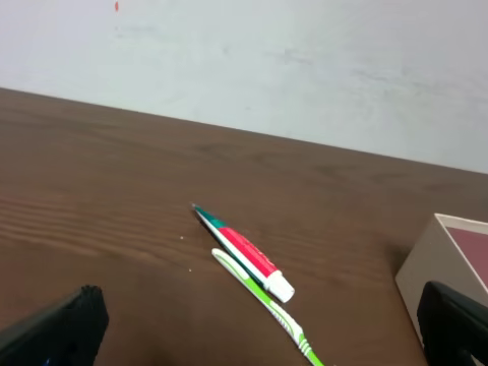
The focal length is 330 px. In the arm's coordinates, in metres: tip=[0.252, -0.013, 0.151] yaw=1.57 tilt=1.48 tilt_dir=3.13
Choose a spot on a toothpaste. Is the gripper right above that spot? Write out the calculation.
Toothpaste: pixel (244, 249)
Going straight down, the gripper lands: below the image
Error right in the image ≈ 0.021 m
Error up in the image ≈ 0.181 m
Image right, in the arm's axes = (cos(yaw), sin(yaw)) = (cos(1.57), sin(1.57)) = (0.001, 1.000)
Image up, in the arm's axes = (-sin(yaw), cos(yaw)) = (-1.000, 0.001)
Move = error right · image right + error up · image up = 0.021 · (0.001, 1.000) + 0.181 · (-1.000, 0.001) = (-0.181, 0.021) m
Goal = tip + move = (0.252, -0.013) + (-0.181, 0.021) = (0.071, 0.008) m
Length of the move = √((-0.181)² + 0.021²) = 0.182 m
Lined up (within 0.02 m)? 0.182 ≥ 0.02, so no
